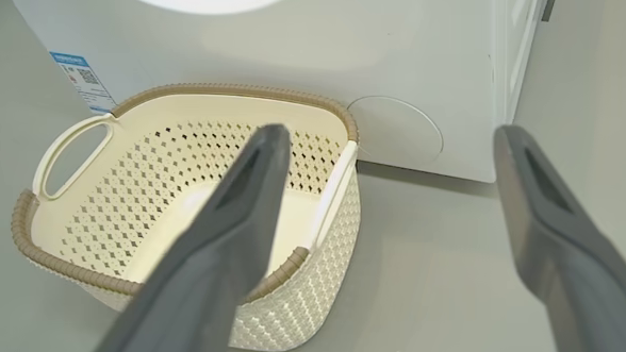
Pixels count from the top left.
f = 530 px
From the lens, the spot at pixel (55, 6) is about 63 cm away.
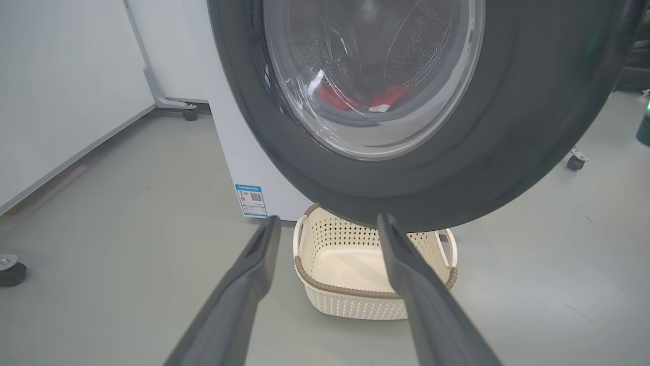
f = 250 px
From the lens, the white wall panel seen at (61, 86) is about 74 cm away.
